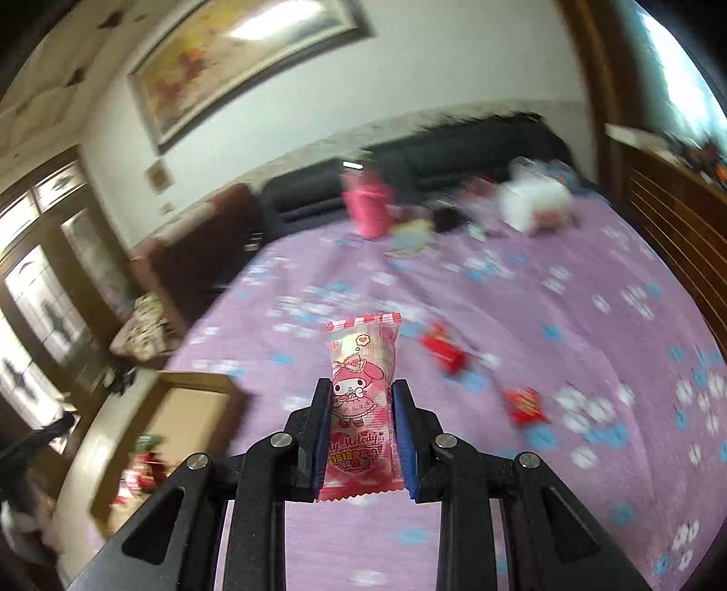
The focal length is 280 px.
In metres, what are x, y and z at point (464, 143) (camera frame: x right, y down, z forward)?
(0.528, -0.860, 1.145)

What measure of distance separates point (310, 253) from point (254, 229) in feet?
4.301

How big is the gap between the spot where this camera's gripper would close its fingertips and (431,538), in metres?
0.152

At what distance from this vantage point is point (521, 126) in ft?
3.306

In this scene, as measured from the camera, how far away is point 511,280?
1.137 ft

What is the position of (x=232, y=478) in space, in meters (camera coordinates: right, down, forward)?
(-0.036, 0.047, 0.064)

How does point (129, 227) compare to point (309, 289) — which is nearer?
point (309, 289)

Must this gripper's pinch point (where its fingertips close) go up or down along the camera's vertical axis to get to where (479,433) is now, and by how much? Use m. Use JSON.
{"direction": "down", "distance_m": 0.070}

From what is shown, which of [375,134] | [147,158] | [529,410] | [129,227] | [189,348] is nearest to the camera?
[529,410]

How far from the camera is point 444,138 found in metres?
1.183

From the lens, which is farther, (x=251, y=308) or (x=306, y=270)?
(x=306, y=270)

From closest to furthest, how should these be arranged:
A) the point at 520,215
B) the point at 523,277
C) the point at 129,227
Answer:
the point at 523,277 < the point at 520,215 < the point at 129,227

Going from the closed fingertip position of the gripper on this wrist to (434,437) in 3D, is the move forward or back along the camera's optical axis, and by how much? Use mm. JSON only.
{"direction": "back", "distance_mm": 49}

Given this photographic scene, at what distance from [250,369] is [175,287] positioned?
117.9 centimetres

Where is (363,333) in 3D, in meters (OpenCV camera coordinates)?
(0.002, 0.009, 0.140)

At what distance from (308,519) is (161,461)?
251mm

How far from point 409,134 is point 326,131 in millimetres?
509

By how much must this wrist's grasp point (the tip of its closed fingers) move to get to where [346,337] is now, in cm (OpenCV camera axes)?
(-0.7, -2.5, 1.0)

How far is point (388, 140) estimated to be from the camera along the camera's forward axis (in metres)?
1.361

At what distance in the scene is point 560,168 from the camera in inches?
32.23

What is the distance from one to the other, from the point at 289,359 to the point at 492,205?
0.451 meters

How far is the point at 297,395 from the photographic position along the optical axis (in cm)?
32.0

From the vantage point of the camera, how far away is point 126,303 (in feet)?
7.900

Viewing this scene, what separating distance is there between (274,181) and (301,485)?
6.057 feet

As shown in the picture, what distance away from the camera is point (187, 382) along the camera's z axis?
37.3 cm

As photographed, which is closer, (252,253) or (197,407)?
(197,407)

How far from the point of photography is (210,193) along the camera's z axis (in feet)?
6.144
